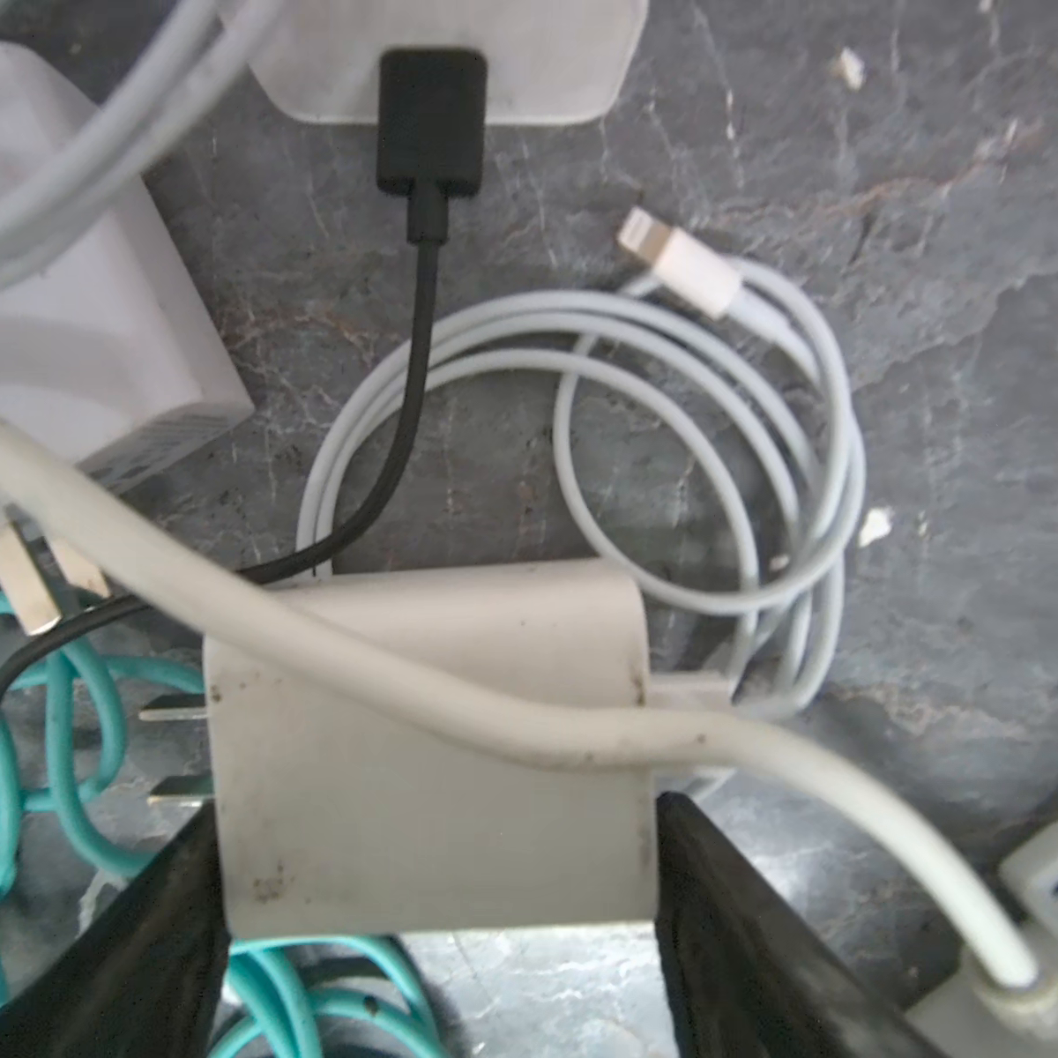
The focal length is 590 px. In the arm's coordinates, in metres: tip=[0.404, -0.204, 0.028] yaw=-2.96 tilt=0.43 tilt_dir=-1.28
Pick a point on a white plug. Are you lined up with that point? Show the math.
White plug: at (404, 870)
Where the gripper would land: (446, 840)
Error right in the image ~ -0.004 m
Error up in the image ~ 0.009 m (measured in the arm's xy plane; from this camera angle, the point appears below the landing spot)
Image right, in the arm's axes = (cos(yaw), sin(yaw)) = (cos(-2.96), sin(-2.96)) = (-0.984, -0.181)
Image up, in the arm's axes = (-sin(yaw), cos(yaw)) = (0.181, -0.984)
Move = error right * image right + error up * image up = -0.004 * (-0.984, -0.181) + 0.009 * (0.181, -0.984) = (0.006, -0.008) m
New position = tip + move = (0.404, -0.204) + (0.006, -0.008) = (0.410, -0.212) m
Distance to move = sqrt(0.006**2 + (-0.008)**2) = 0.010 m
Lined up (within 0.02 m)? 0.010 < 0.02, so yes
